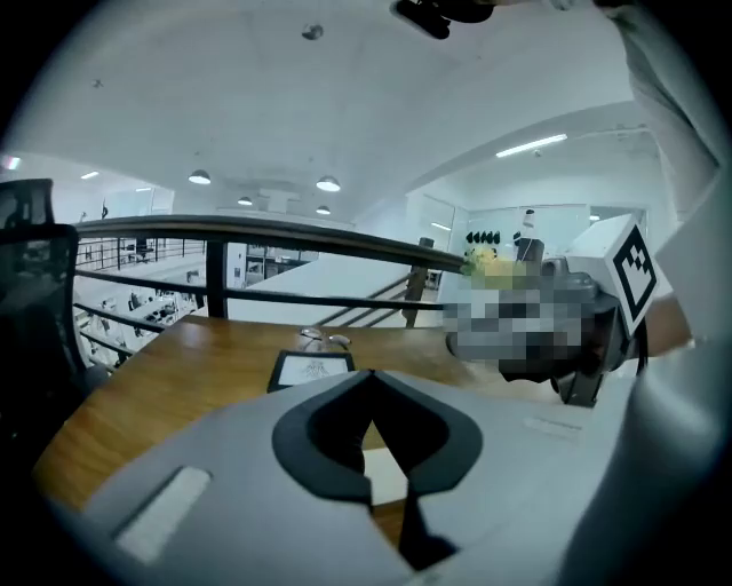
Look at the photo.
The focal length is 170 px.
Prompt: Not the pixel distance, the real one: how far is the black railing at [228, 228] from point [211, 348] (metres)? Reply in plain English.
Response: ~0.32 m

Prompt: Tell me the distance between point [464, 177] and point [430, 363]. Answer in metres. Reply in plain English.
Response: Around 3.92 m, point to point.

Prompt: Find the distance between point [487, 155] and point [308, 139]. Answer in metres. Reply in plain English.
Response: 3.42 m

